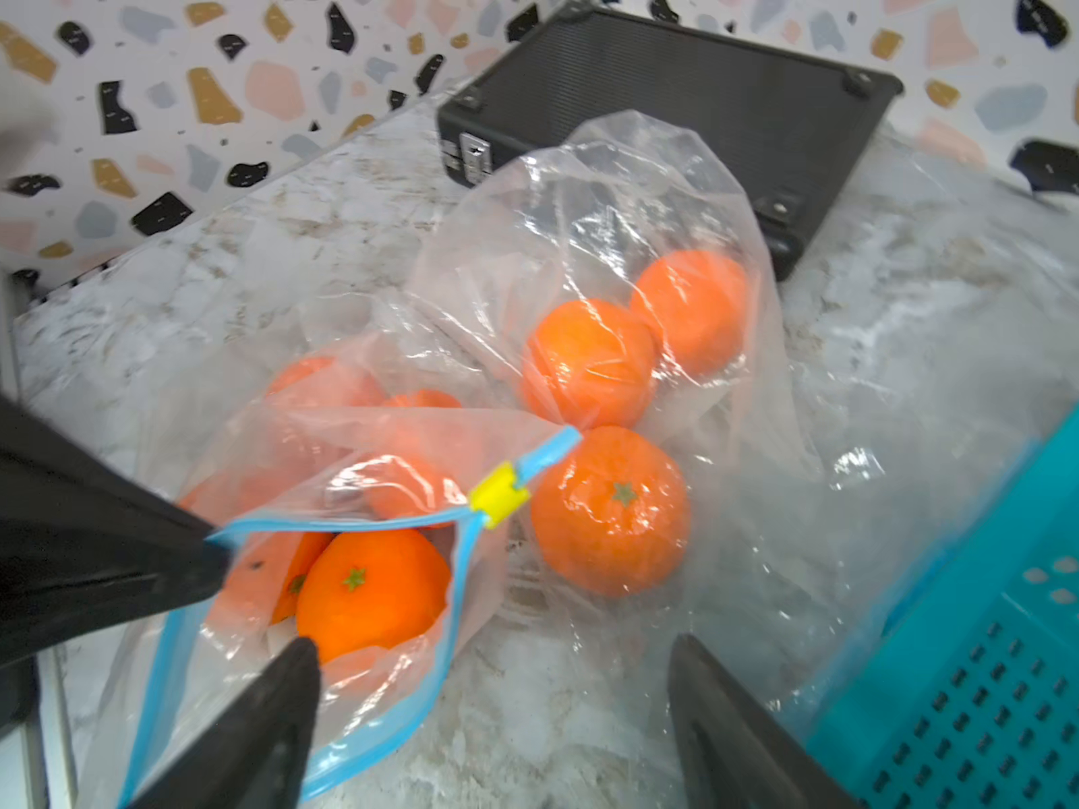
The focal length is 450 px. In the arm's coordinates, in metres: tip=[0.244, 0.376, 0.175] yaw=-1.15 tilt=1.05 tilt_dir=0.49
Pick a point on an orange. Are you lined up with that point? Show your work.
Orange: at (609, 501)
Going straight down, the gripper lands at: (534, 695)
Offset right in the picture ~ 0.039 m
Offset up in the picture ~ 0.065 m
Picture right, in the arm's axes = (cos(yaw), sin(yaw)) = (cos(-1.15), sin(-1.15)) = (0.408, -0.913)
Picture up, in the arm's axes = (-sin(yaw), cos(yaw)) = (0.913, 0.408)
Move = offset right * picture right + offset up * picture up = 0.039 * (0.408, -0.913) + 0.065 * (0.913, 0.408) = (0.075, -0.009) m
Target = tip + move = (0.244, 0.376) + (0.075, -0.009) = (0.319, 0.367) m
Length of the move = sqrt(0.075**2 + (-0.009)**2) = 0.076 m
Lined up (within 0.02 m)? 0.076 >= 0.02, so no
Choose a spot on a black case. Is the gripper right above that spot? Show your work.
Black case: at (780, 110)
Going straight down, the gripper lands at: (534, 695)
Offset right in the picture ~ 0.197 m
Offset up in the picture ~ 0.338 m
Picture right, in the arm's axes = (cos(yaw), sin(yaw)) = (cos(-1.15), sin(-1.15)) = (0.408, -0.913)
Picture up, in the arm's axes = (-sin(yaw), cos(yaw)) = (0.913, 0.408)
Move = offset right * picture right + offset up * picture up = 0.197 * (0.408, -0.913) + 0.338 * (0.913, 0.408) = (0.389, -0.042) m
Target = tip + move = (0.244, 0.376) + (0.389, -0.042) = (0.633, 0.334) m
Length of the move = sqrt(0.389**2 + (-0.042)**2) = 0.391 m
Lined up (within 0.02 m)? 0.391 >= 0.02, so no
